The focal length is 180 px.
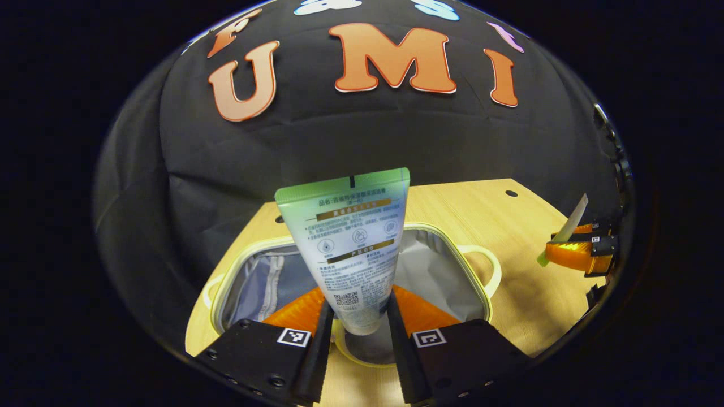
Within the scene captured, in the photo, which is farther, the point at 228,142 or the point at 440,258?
the point at 228,142

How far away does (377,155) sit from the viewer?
565 mm

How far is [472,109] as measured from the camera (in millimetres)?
439

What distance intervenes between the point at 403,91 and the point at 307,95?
0.930ft

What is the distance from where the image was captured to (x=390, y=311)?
0.100 meters

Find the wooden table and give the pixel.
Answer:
[526,282]

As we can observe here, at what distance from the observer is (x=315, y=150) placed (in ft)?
1.783

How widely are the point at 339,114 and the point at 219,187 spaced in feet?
1.898

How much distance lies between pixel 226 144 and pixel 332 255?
27.19 inches

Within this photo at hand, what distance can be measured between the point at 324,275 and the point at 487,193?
0.687 m

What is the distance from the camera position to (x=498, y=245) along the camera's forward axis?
33.3 cm

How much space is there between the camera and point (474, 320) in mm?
63

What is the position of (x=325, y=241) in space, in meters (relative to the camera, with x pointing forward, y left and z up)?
(0.065, 0.014, -0.015)

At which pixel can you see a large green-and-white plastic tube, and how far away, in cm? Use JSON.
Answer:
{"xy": [350, 249], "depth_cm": 7.1}

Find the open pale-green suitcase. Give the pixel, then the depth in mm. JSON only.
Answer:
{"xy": [478, 282], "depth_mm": 201}

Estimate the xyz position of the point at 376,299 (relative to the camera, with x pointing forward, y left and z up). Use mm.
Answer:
(96, -9, -66)

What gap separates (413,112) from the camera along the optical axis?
1.524ft

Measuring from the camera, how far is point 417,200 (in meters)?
0.575

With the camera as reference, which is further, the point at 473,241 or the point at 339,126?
the point at 339,126

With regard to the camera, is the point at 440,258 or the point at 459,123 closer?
the point at 440,258
